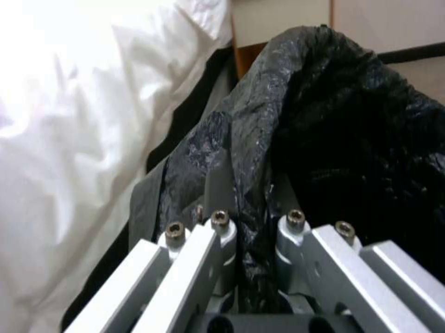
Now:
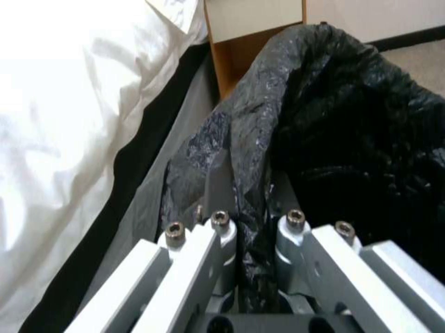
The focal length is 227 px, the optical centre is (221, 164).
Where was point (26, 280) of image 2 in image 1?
[70, 271]
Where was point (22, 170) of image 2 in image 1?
[71, 170]
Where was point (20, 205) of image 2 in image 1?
[69, 202]
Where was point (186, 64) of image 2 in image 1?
[211, 69]
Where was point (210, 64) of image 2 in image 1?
[232, 67]
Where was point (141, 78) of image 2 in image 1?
[172, 83]
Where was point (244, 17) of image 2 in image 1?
[269, 23]
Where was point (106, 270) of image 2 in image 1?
hidden
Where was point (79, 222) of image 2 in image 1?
[115, 220]
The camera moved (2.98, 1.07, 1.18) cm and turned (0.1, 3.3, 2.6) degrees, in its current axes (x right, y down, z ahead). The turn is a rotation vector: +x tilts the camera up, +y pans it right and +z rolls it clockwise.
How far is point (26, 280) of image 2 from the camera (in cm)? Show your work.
In image 1: (70, 271)
Lens distortion: small, but non-square pixels can throw off triangulation
Depth ≈ 29.7 cm
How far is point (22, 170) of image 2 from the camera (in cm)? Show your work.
In image 1: (71, 170)
Lens distortion: small
With the camera's turn undone = (71, 170) rotated by (-0.1, -3.3, -2.6) degrees = (52, 178)
Disparity in x = 52 - 22 = 30 px
Pixels from centre = 52 - 221 = -169 px
Depth = (focal length · move right - pixels from centre · move ahead) / disparity = (227 · 2.98 - (-169) · 1.18) / 30 = (676.46 - (-199.42)) / 30 = 875.88 / 30 = 29.2 cm
